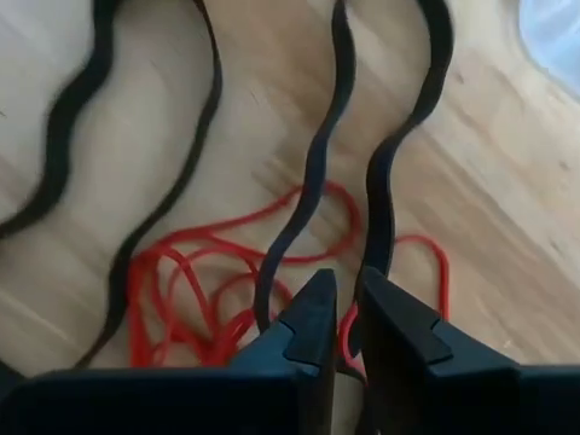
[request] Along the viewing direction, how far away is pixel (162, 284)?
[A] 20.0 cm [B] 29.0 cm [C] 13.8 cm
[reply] [C] 13.8 cm
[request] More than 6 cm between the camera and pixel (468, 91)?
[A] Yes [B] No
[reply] [A] Yes
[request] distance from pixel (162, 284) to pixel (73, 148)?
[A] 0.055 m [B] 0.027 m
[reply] [A] 0.055 m
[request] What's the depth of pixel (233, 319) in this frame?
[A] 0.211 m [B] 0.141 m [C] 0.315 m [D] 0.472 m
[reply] [B] 0.141 m
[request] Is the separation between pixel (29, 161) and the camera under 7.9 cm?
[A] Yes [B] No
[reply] [B] No
